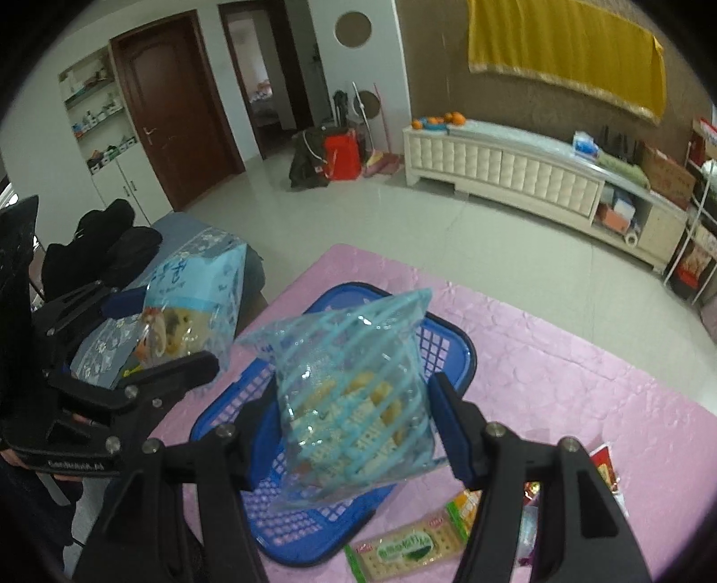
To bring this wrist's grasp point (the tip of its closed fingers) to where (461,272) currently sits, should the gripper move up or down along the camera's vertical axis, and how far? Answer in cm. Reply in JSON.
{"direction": "up", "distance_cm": 14.0}

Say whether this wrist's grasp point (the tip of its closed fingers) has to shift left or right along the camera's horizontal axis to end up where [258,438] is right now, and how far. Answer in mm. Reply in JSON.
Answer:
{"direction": "left", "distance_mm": 29}

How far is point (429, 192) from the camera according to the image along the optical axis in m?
1.236

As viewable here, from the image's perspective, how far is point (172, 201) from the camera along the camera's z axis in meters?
1.567

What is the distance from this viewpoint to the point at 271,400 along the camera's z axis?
3.06 inches

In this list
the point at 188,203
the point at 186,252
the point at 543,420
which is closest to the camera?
the point at 543,420

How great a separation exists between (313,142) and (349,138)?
0.198 meters

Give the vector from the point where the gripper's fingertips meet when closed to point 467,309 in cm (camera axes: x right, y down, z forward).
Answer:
(13.8, -2.9, 21.2)

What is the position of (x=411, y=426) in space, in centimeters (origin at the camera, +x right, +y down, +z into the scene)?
(1.6, 3.9, 8.1)

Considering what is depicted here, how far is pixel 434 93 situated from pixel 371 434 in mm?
1585

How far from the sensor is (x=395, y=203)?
1206mm

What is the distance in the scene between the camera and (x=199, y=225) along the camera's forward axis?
641mm

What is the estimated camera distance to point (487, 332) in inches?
12.45

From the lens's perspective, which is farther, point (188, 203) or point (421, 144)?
point (188, 203)

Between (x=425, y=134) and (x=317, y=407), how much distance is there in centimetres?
130.3

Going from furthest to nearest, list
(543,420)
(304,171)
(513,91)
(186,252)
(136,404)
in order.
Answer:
(304,171) → (513,91) → (186,252) → (543,420) → (136,404)

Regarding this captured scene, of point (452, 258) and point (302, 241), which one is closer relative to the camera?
point (452, 258)

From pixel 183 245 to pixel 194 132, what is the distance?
64.22 inches

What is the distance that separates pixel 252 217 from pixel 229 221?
167 mm

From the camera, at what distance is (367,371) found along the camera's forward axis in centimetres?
8.6

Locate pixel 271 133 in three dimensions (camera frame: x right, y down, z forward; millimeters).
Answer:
(-985, -1867, 2481)

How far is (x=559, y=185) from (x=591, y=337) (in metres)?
0.655

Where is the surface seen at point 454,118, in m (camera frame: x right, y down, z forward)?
(0.423, -0.845, 0.988)

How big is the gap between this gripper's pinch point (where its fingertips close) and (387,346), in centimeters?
4.9

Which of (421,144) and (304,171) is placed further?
(304,171)

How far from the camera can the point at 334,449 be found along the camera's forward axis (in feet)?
0.251

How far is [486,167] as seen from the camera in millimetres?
1018
